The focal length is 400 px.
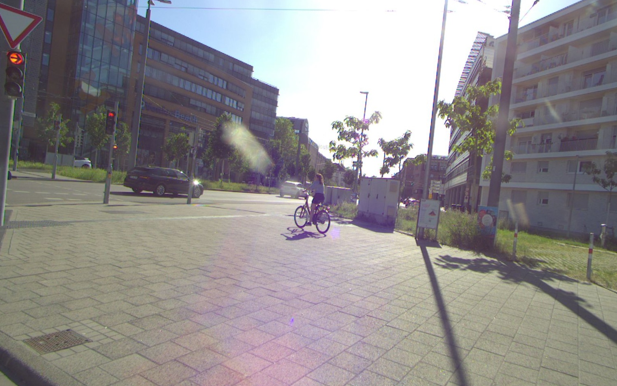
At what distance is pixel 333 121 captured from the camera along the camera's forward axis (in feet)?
77.6

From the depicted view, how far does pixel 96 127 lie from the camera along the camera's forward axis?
44.6 m

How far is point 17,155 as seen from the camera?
2298 inches

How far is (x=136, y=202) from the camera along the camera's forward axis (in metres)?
17.0

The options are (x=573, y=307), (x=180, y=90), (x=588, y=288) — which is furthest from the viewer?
(x=180, y=90)

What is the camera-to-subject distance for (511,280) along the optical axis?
719 centimetres

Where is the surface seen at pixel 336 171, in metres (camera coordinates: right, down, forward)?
(4.92, -3.56, 69.48)

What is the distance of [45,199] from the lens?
1432 cm

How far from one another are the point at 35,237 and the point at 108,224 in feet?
7.48

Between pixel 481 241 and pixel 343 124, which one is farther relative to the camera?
pixel 343 124

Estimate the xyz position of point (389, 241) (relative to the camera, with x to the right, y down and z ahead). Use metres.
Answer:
(2.34, 1.33, 11.36)

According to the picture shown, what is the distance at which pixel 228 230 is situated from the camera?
10.5m

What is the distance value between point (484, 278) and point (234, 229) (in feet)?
21.0

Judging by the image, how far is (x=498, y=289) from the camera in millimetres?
6378

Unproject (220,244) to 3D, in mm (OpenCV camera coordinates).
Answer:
(-1729, 989, 8103)

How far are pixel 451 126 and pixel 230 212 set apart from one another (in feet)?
29.6

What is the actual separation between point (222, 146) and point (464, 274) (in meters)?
31.1

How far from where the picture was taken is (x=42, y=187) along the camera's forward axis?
60.6 feet

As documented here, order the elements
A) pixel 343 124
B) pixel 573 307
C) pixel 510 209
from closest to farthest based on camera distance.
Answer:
pixel 573 307, pixel 343 124, pixel 510 209

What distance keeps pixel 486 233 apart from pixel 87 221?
1047 cm

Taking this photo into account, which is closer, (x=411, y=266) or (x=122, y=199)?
(x=411, y=266)

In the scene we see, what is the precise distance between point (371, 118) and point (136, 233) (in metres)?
17.6

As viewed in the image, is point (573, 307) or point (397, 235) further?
point (397, 235)
